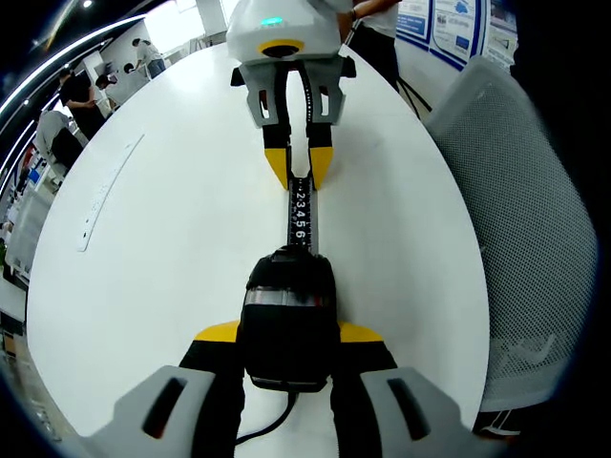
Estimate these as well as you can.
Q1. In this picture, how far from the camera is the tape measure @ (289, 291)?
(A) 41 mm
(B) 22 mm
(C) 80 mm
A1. (C) 80 mm

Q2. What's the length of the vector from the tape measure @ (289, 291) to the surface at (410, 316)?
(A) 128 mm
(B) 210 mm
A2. (A) 128 mm

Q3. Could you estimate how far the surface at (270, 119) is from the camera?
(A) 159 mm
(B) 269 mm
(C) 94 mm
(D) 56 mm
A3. (A) 159 mm

